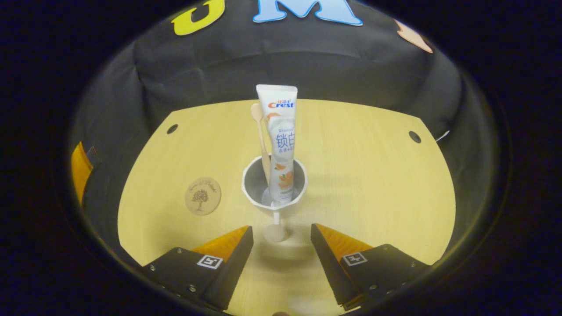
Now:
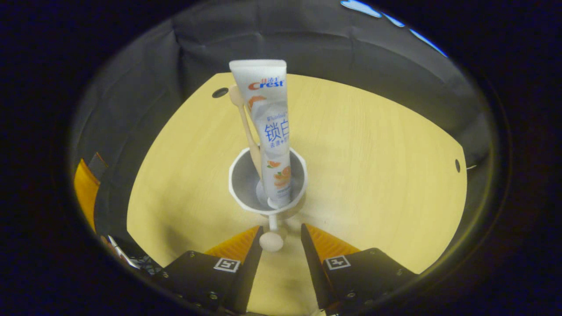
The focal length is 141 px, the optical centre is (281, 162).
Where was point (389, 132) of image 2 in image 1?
[337, 116]
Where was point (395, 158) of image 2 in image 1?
[349, 136]
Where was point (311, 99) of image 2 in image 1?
hidden
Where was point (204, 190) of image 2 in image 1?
[168, 201]
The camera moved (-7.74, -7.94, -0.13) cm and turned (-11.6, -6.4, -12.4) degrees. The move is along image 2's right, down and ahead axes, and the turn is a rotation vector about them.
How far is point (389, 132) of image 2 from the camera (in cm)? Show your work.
In image 1: (337, 116)
Lens distortion: too large to triangulate
Depth by eye ≈ 31.8 cm
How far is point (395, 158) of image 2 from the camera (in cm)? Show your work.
In image 1: (349, 136)
Lens distortion: too large to triangulate
Depth by eye ≈ 28.3 cm
